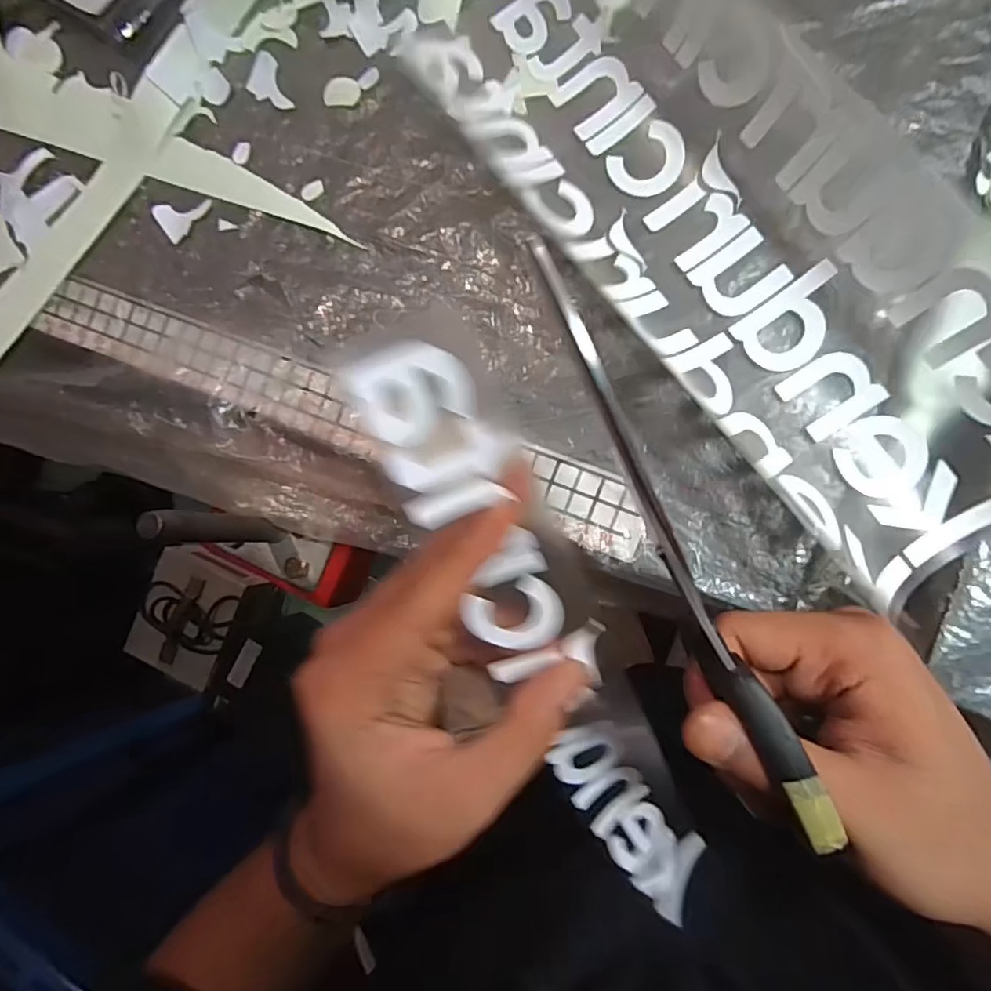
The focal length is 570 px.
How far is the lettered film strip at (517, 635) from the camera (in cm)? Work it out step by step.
Opposite edges: (413, 331), (679, 927)
Real span ~ 25.5 cm
Apparent span = sqrt((679 - 413)**2 + (927 - 331)**2) = 653 px
Depth = focal length * real span / apparent span = 570 * 25.5 / 653 = 22.3 cm
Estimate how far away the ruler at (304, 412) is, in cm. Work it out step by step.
Opposite edges: (53, 296), (644, 527)
Real span ~ 28.4 cm
Apparent span = sqrt((644 - 53)**2 + (527 - 296)**2) = 635 px
Depth = focal length * real span / apparent span = 570 * 28.4 / 635 = 25.5 cm
